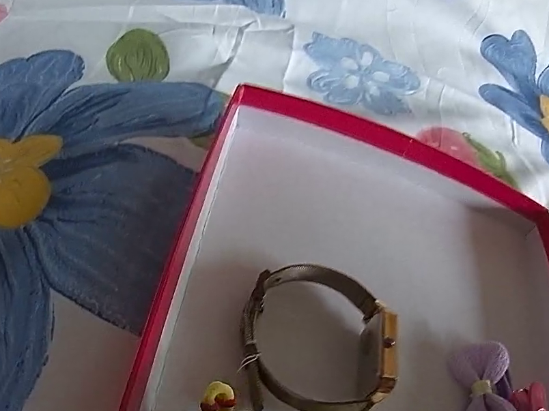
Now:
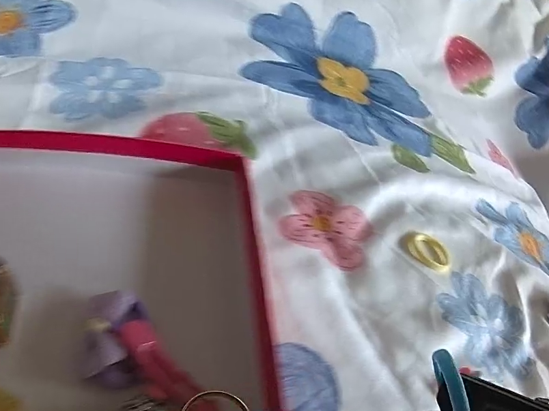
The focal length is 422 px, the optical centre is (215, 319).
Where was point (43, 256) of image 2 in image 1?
[389, 287]
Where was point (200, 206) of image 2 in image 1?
[512, 256]
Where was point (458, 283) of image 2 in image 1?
out of view
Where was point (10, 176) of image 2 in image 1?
[321, 164]
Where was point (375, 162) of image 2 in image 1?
out of view
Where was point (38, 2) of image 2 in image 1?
out of view
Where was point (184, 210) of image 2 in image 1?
[502, 258]
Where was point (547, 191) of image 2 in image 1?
out of view
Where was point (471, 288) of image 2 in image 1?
out of view
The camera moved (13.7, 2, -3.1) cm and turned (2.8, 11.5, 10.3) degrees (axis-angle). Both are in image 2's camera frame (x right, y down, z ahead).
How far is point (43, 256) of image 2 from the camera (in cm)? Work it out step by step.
In image 1: (389, 287)
Lens distortion: too large to triangulate
Depth ≈ 22.5 cm
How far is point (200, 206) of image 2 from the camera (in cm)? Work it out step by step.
In image 1: (512, 256)
Lens distortion: too large to triangulate
Depth ≈ 27.3 cm
